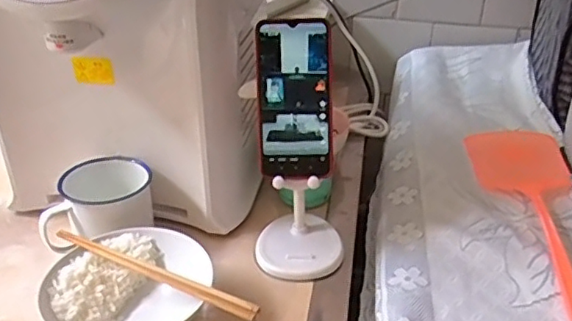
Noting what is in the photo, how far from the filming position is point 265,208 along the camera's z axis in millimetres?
705

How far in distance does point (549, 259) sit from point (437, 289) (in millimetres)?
131

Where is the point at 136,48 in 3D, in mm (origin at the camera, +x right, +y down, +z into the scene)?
(-151, -113, 574)

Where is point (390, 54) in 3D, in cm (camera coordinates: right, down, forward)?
(19.9, -20.3, 108.2)

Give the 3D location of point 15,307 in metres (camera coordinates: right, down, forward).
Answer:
(-0.275, 0.149, 0.577)

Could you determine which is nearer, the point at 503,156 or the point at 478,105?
the point at 503,156

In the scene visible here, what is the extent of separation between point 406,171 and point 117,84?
1.325 ft

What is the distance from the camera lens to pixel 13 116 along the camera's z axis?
638 mm

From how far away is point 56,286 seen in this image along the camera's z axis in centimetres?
52.8

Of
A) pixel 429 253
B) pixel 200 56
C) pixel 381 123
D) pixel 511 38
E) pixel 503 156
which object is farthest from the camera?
pixel 511 38

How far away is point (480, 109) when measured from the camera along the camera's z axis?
35.05 inches

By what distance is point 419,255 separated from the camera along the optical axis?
634 mm

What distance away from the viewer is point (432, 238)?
657mm

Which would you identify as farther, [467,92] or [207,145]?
[467,92]

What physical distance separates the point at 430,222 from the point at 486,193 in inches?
4.30

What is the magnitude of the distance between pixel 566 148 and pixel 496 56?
0.25 m

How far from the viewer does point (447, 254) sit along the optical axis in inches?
24.92

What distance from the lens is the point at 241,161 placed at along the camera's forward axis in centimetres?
68.3

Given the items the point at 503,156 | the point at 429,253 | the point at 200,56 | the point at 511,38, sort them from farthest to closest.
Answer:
the point at 511,38 > the point at 503,156 > the point at 429,253 > the point at 200,56

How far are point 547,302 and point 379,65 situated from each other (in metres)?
0.62

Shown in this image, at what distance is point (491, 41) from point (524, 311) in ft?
1.93

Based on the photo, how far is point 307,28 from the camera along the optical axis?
0.56 meters

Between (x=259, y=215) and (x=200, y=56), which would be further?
(x=259, y=215)
